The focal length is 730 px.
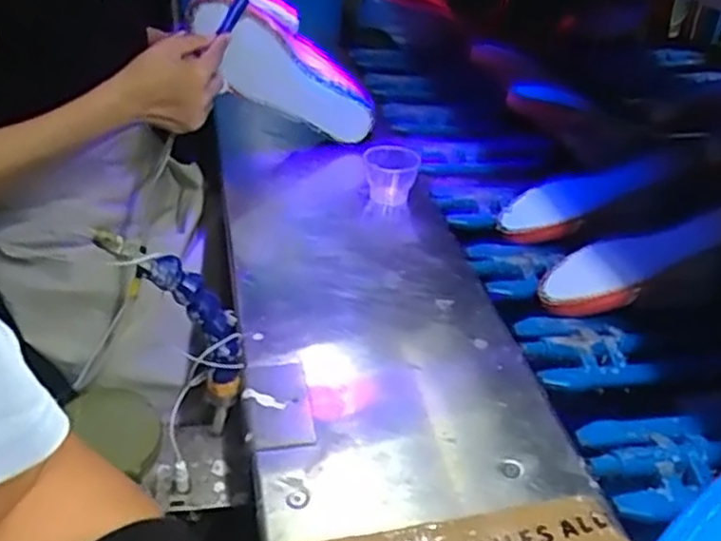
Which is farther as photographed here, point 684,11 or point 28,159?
point 684,11

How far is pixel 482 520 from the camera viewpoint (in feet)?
1.566

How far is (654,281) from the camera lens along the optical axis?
717mm

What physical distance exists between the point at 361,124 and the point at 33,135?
36.7 centimetres

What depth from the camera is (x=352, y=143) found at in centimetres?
91.3

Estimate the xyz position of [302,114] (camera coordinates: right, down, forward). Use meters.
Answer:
(-0.070, -0.189, 0.880)

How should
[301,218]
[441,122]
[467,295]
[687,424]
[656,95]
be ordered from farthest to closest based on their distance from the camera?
[656,95], [441,122], [301,218], [467,295], [687,424]

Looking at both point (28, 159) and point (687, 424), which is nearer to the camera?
point (687, 424)

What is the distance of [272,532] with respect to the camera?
475 millimetres

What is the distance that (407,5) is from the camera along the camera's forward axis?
143.2 cm

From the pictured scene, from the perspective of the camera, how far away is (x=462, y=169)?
1.026m

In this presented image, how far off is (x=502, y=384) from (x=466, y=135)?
0.593 meters

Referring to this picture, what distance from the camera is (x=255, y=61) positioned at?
833 millimetres

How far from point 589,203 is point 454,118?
383 millimetres

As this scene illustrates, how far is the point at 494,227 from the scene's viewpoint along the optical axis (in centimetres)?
87.6

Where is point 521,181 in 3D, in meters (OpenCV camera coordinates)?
(0.220, -0.122, 0.983)

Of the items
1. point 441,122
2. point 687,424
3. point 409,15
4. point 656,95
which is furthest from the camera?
point 409,15

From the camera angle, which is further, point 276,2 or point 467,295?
point 276,2

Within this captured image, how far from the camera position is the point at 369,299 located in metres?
0.686

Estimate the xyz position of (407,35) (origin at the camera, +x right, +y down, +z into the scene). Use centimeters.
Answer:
(9.1, -45.5, 139.6)

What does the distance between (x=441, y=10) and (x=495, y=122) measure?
0.460 m

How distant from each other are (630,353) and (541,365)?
0.322 feet

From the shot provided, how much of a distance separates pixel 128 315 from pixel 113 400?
293mm
